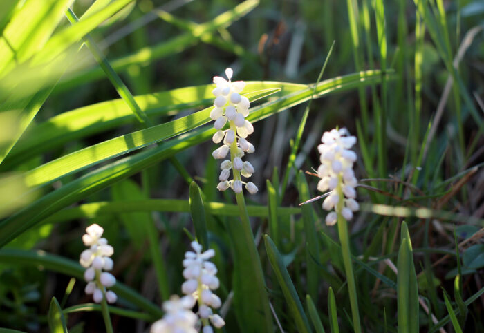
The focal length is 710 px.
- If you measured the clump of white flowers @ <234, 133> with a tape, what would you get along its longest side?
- ~0.04 metres
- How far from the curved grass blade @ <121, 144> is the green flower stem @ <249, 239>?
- ~0.06 metres
